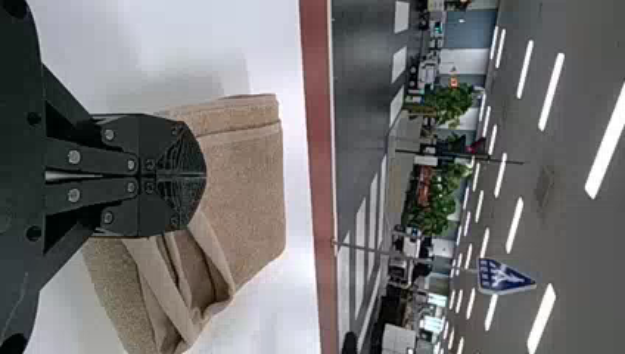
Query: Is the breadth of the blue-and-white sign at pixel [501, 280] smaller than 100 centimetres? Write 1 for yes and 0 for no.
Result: 1
